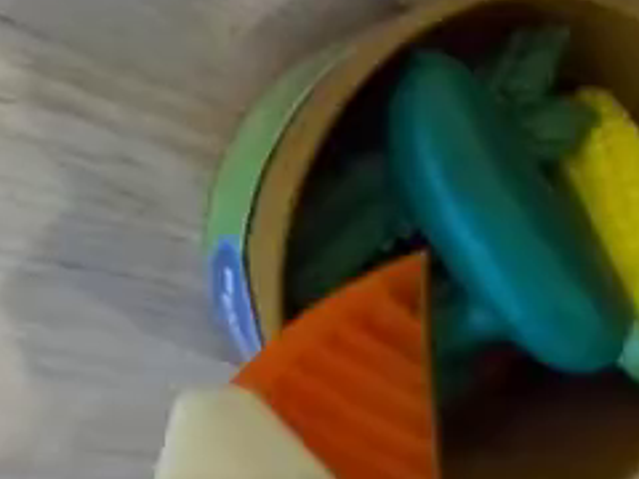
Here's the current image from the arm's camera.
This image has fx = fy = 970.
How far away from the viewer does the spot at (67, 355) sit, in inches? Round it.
12 in
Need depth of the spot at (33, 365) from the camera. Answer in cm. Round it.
29 cm
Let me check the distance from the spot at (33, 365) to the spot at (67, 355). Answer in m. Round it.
0.01 m
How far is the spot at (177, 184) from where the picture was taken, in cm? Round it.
30 cm
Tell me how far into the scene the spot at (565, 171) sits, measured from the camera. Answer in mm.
270 mm
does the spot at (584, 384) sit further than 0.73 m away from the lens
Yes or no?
no
